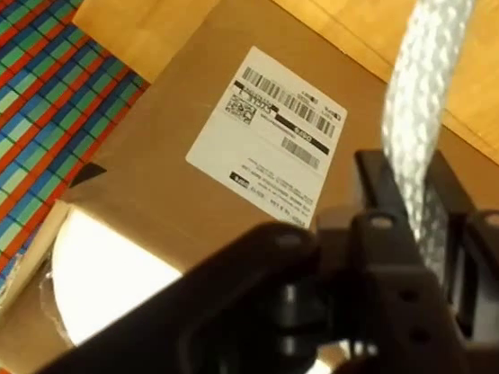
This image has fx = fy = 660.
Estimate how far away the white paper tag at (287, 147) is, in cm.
51.8
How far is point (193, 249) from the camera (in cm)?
41.5
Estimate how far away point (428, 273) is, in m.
0.103
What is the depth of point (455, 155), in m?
0.638
